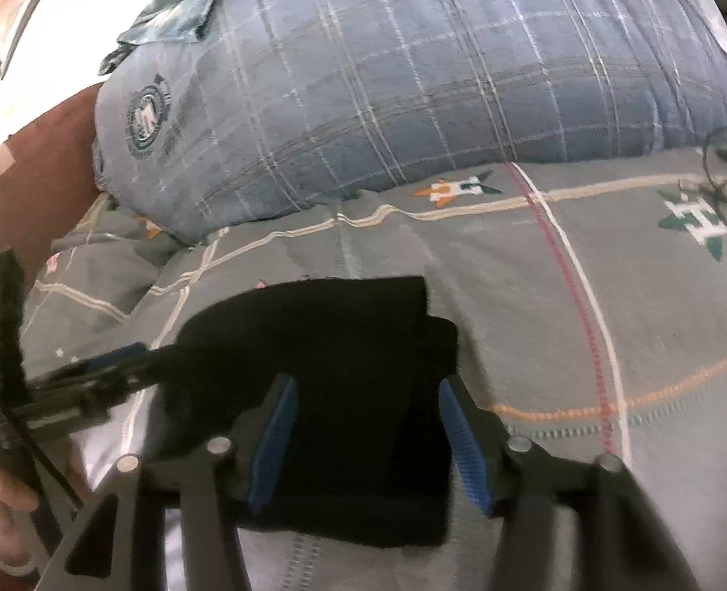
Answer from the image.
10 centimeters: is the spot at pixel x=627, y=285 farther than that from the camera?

Yes.

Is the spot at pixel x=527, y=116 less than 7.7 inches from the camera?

No.

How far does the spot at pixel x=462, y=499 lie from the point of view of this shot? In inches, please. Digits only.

4.9

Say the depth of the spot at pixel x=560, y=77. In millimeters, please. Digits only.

273

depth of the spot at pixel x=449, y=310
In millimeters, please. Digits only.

204

